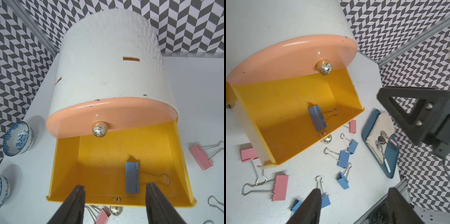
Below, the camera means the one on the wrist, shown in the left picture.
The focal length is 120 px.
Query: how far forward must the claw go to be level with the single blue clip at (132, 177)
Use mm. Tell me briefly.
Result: 108 mm along the approach axis.
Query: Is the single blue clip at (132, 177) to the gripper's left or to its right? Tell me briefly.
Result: right
